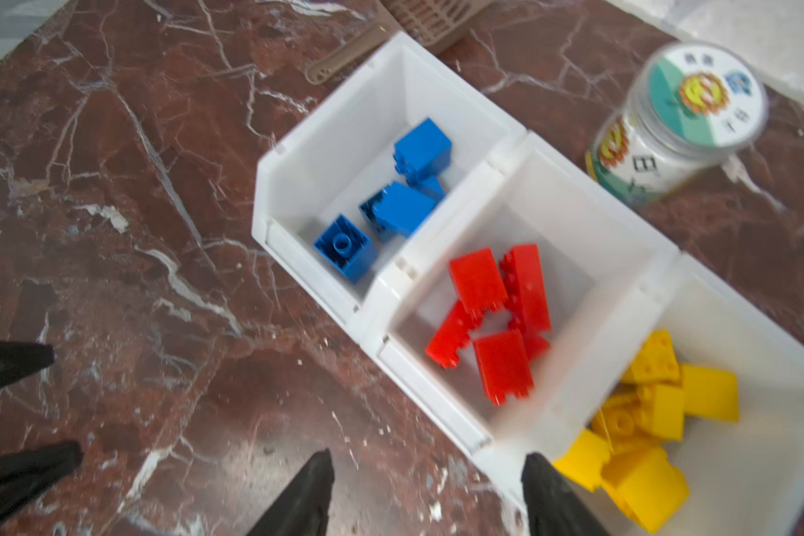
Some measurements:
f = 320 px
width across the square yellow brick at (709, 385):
39 mm
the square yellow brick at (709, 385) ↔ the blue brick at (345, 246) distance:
281 mm
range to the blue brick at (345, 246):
250 mm
